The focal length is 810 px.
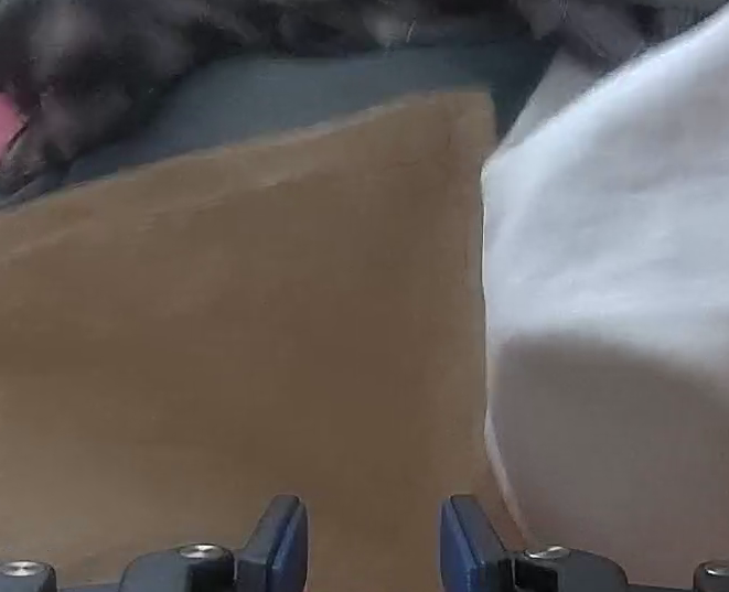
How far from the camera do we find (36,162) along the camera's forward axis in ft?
1.201

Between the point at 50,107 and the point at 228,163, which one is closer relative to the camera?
the point at 228,163

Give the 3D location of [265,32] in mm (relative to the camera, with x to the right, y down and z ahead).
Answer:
(-43, -114, 344)

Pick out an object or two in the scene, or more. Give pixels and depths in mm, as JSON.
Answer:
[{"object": "beige cloth", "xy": [31, 380], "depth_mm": 289}]

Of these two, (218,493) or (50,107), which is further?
(50,107)

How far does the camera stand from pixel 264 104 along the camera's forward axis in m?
0.315

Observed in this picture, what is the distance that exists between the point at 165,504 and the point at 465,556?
176 millimetres

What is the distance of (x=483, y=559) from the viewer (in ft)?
0.325

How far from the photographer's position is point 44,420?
0.912 feet

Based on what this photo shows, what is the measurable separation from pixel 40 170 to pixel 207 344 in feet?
0.485

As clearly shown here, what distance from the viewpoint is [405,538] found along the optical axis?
248 millimetres

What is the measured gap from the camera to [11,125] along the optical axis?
487 millimetres

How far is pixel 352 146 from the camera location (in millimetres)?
269

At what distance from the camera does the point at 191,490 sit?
263 millimetres

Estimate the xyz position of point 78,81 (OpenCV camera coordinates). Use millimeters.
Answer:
(-140, -106, 381)

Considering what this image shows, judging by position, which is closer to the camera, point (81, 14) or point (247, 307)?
point (247, 307)

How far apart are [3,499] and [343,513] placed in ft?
0.375

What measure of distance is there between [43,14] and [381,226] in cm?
22.6
